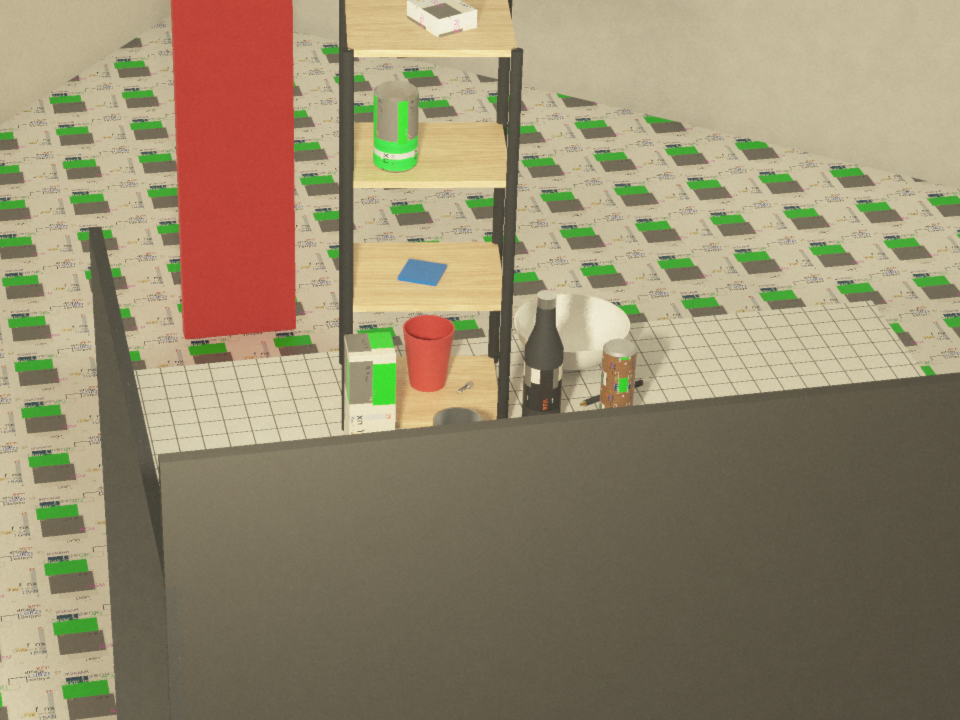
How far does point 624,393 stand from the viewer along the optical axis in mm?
3899

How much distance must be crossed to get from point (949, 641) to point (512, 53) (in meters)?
1.03

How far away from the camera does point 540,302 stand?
12.502ft

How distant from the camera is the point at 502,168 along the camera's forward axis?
3.73 m

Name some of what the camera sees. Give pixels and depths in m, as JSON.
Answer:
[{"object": "tile", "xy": [422, 272], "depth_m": 3.875}, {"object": "bottle", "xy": [543, 361], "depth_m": 3.843}]

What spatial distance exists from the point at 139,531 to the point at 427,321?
72.8 cm

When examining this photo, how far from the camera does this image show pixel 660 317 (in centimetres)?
609.7

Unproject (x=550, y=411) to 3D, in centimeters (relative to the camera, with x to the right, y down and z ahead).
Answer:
(10.9, 8.0, 389.4)

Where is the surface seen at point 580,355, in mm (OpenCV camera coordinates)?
(160, -7, 4005)

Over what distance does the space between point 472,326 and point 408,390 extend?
2052 millimetres

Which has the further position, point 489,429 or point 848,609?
point 848,609

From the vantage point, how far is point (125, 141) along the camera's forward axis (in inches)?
268.64

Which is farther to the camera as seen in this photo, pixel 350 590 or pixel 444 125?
pixel 444 125

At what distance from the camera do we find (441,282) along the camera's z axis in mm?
3862

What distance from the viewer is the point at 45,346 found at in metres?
5.90

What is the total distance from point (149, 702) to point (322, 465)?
2.222 ft

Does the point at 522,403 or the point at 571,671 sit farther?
the point at 522,403

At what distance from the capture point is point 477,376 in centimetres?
403.0
